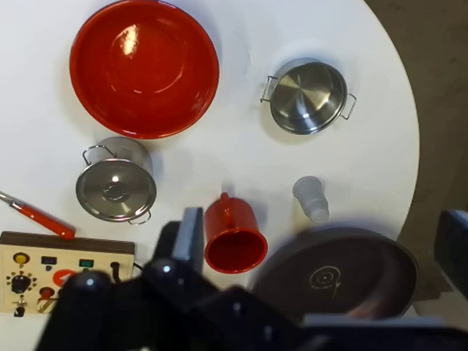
<question>I'd like to know the width of the lid near (115, 186).</question>
<answer>About 9.8 cm.</answer>
<question>For this image, determine the depth of the lid near (115, 186).</question>
<answer>About 53.7 cm.</answer>
<question>If you measured from the camera, would the red bowl near (143, 55) or the wooden switch board near (40, 259) be closer?</question>
<answer>The red bowl.</answer>
